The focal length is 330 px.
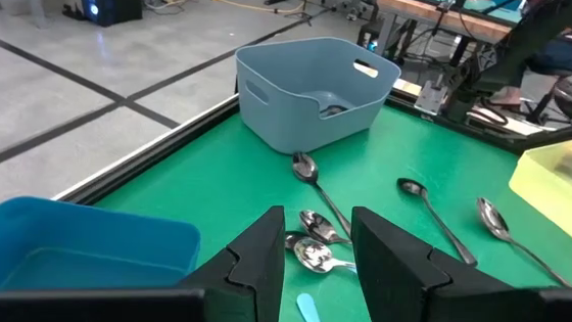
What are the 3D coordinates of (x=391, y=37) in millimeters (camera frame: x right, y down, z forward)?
(676, -790, 2108)

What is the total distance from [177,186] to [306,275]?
0.207m

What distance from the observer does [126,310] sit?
36mm

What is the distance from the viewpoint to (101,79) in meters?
2.201

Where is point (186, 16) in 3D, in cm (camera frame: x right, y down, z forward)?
(-102.2, -147.6, 339.3)

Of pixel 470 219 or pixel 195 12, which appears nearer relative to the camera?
pixel 470 219

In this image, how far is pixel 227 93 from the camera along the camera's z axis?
2.313 meters

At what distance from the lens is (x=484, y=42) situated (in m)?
1.646

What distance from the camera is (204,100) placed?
86.30 inches

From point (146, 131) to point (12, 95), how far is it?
2.771 ft

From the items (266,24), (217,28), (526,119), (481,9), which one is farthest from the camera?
(266,24)

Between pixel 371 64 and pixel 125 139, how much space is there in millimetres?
1519

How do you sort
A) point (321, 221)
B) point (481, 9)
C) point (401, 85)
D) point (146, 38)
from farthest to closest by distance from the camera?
point (146, 38) → point (481, 9) → point (401, 85) → point (321, 221)

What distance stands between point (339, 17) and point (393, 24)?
8.308 feet

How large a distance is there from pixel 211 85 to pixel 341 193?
2058 mm

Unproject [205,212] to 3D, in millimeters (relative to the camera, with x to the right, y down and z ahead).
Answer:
(-101, 64, 416)

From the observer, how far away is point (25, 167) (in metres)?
1.505

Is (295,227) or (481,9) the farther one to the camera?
(481,9)

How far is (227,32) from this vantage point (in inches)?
127.55

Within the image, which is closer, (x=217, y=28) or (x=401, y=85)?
(x=401, y=85)

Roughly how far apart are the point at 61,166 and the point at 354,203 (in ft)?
5.142

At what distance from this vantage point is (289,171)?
502 millimetres

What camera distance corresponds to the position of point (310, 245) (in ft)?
1.246
